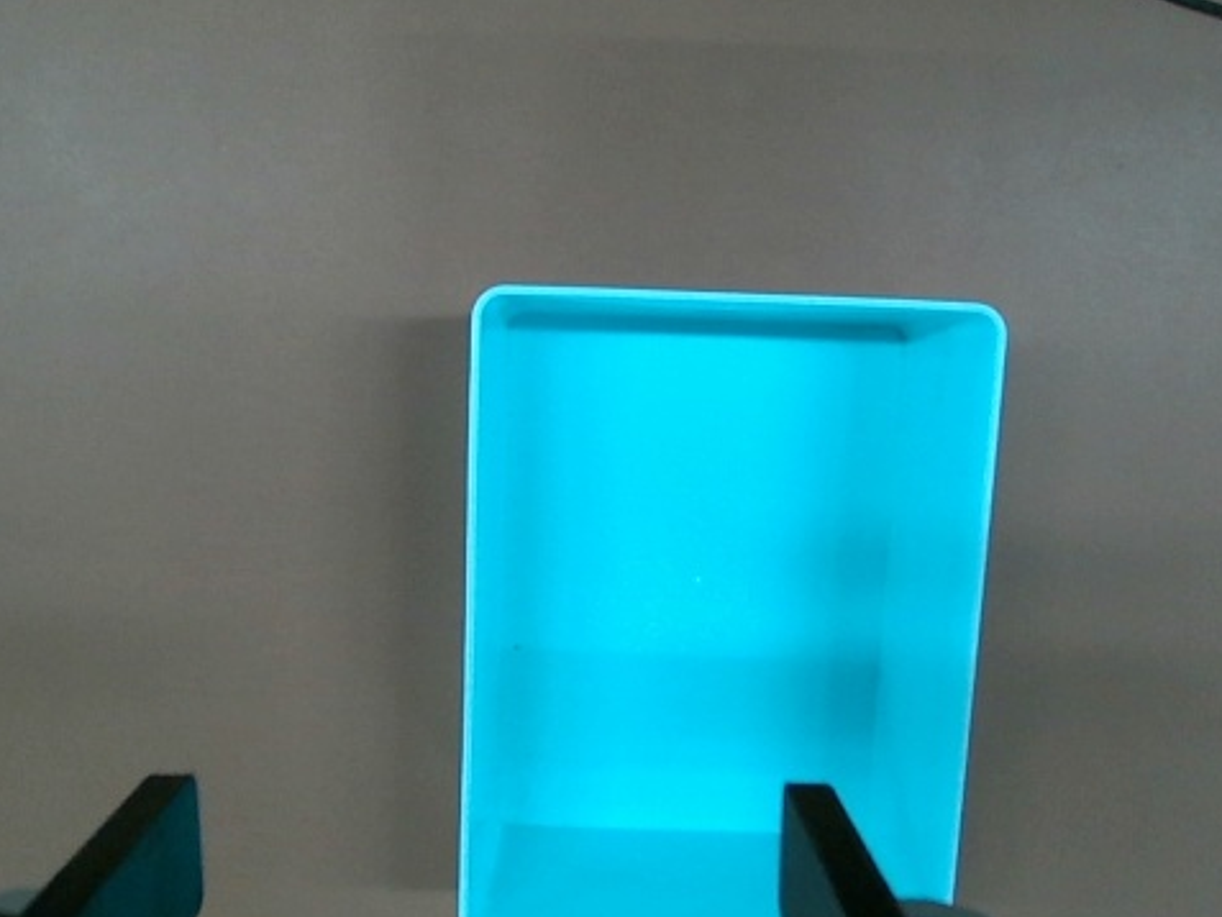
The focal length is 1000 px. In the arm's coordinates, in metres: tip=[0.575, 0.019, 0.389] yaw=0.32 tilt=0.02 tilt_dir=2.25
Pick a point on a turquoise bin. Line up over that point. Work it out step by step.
Turquoise bin: pixel (731, 487)
Where the gripper would land: (543, 478)
Offset right in the picture ≈ 0.105 m
Offset up in the picture ≈ -0.007 m
Picture right, in the arm's axes = (cos(yaw), sin(yaw)) = (cos(0.32), sin(0.32)) = (0.949, 0.315)
Picture up, in the arm's axes = (-sin(yaw), cos(yaw)) = (-0.315, 0.949)
Move = offset right * picture right + offset up * picture up = 0.105 * (0.949, 0.315) + (-0.007) * (-0.315, 0.949) = (0.102, 0.026) m
Goal = tip + move = (0.575, 0.019) + (0.102, 0.026) = (0.677, 0.045) m
Length of the move = sqrt(0.102^2 + 0.026^2) = 0.105 m
Lined up already (within 0.02 m)? 0.105 >= 0.02, so no
